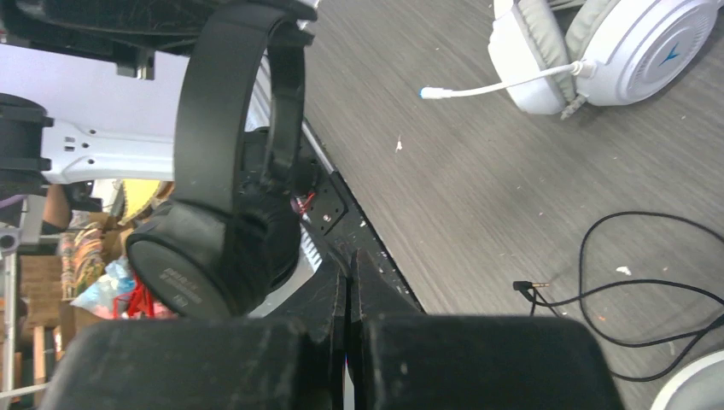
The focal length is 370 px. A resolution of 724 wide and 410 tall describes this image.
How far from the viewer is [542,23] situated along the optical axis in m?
0.278

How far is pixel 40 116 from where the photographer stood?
38.4 cm

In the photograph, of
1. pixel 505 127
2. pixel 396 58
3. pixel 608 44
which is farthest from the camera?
pixel 396 58

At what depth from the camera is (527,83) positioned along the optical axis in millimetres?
294

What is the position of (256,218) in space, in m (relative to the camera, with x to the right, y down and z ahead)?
(-0.067, 0.006, 0.244)

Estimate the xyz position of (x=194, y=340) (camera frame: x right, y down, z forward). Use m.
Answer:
(-0.014, 0.012, 0.033)

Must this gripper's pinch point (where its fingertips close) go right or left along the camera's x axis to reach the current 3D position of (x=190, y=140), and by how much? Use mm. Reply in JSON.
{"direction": "left", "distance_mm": 60}

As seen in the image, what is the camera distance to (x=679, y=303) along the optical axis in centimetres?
28.7

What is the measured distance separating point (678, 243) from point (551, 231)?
9.3 cm

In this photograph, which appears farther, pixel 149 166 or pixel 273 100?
pixel 149 166

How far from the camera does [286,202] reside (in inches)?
9.99

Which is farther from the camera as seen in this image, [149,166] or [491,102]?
[149,166]

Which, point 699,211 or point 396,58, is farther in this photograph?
point 396,58

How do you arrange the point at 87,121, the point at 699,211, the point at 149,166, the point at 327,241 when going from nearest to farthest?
the point at 699,211 < the point at 149,166 < the point at 327,241 < the point at 87,121

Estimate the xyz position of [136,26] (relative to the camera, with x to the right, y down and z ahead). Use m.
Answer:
(-0.088, -0.073, 0.144)

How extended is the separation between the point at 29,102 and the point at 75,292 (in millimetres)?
3128

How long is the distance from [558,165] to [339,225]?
0.302 meters

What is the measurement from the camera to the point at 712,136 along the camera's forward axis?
0.922 feet

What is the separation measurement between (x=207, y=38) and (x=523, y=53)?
24.5 cm

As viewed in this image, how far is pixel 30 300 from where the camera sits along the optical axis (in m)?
2.956

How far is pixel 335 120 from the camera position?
1.890 feet

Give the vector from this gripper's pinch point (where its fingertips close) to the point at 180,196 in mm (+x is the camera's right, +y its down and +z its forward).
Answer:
(-68, -24, -1)

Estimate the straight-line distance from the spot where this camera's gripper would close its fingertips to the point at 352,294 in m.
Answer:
0.055

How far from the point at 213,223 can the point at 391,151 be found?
1.219 feet

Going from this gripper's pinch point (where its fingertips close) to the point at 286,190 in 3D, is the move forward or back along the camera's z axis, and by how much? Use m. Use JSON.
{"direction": "forward", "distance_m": 0.117}

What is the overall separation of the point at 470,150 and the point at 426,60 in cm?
13.9

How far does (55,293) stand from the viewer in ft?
9.979
